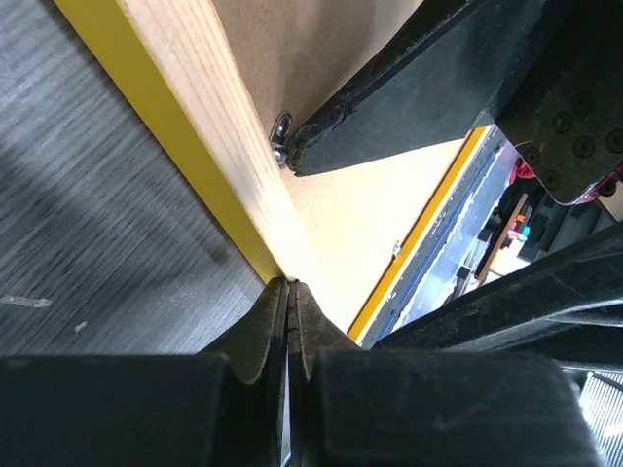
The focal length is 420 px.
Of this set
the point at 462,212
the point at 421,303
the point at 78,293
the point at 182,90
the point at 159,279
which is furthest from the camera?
the point at 421,303

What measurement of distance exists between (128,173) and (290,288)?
62mm

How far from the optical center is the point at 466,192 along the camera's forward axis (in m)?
0.544

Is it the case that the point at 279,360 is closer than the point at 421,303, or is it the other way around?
the point at 279,360

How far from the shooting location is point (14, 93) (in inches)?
2.58

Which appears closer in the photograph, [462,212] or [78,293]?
[78,293]

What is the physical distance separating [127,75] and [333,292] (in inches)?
6.88

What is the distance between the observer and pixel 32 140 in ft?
0.233

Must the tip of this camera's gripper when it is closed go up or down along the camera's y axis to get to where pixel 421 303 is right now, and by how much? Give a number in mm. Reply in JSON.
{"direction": "down", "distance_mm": 87}

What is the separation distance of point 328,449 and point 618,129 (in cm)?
12.2

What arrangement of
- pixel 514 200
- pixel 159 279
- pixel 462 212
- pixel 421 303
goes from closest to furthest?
pixel 159 279 < pixel 462 212 < pixel 421 303 < pixel 514 200

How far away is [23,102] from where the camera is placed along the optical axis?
67 millimetres

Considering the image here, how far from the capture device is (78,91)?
7.4cm

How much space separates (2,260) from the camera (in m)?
0.076

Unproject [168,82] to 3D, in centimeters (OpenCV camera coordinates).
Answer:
(-2.5, -2.6, 7.1)

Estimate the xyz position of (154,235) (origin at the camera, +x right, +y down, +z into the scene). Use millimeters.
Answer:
(-41, 1, 107)

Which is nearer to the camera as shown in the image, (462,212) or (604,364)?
(604,364)

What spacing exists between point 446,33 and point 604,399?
4.601 metres

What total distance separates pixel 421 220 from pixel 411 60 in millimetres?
228

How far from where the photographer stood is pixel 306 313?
10.6 centimetres

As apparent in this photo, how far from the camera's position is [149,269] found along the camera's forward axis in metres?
0.111

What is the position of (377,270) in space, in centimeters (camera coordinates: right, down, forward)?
(4.4, 2.5, 28.8)

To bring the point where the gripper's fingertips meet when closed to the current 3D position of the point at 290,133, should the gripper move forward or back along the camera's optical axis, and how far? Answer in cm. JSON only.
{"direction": "back", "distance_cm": 2.3}

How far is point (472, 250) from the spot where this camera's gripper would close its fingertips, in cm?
95.3

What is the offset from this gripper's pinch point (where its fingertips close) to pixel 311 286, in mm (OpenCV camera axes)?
(9, 2, 17)

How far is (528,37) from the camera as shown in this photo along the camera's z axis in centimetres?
11.6

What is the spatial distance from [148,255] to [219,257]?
0.104 ft
